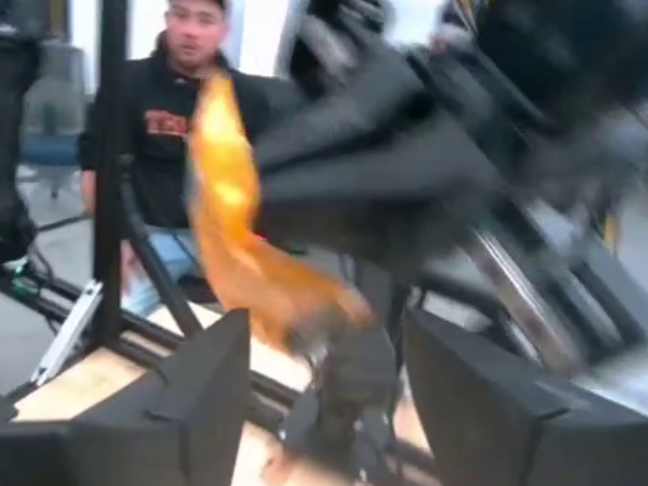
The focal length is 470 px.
Question: Estimate depth: the sachet @ (227, 216). Roughly is fine. Say it as you would aloud.
Answer: eleven centimetres

Question: Estimate depth: the person @ (170, 117). Roughly is fine. Say it as you would aloud.
Answer: eighty-nine centimetres

Question: Estimate depth: point (227, 482). Roughly is fine. Say it as you would aloud.
Answer: eight centimetres

Question: Estimate depth: point (561, 259). Roughly is fine. Say it as you would aloud.
Answer: fifteen centimetres

Question: Estimate depth: point (6, 179). Roughly is fine. Say it as you would aloud.
Answer: seventy centimetres

Question: Estimate depth: point (489, 396). Roughly is fine. Say it as you would aloud.
Answer: seven centimetres

Question: From the camera's point of view, how much farther is point (359, 443) than point (461, 55)? Roughly is fine. Say it as you would aloud.
Answer: forty-one centimetres

